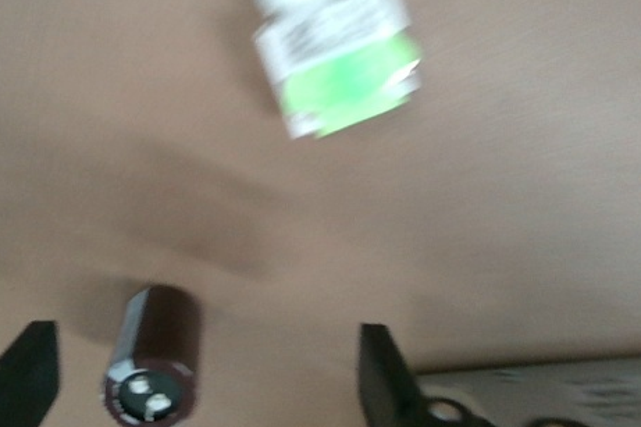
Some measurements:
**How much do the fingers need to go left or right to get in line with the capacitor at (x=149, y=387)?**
About 0.7 inches left.

